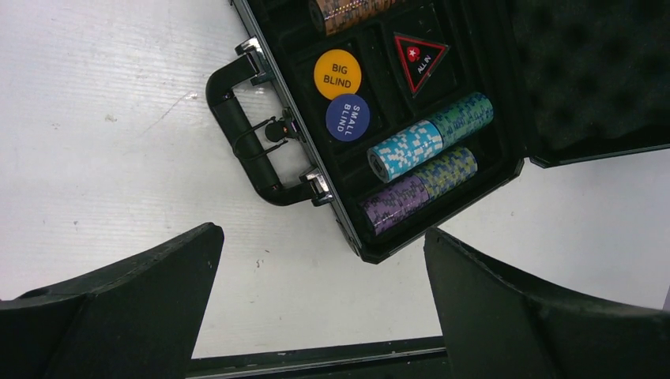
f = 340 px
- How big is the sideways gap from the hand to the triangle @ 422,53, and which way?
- right: 9.4 cm
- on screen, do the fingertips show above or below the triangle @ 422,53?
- below
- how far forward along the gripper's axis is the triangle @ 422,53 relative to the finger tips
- 25.6 cm
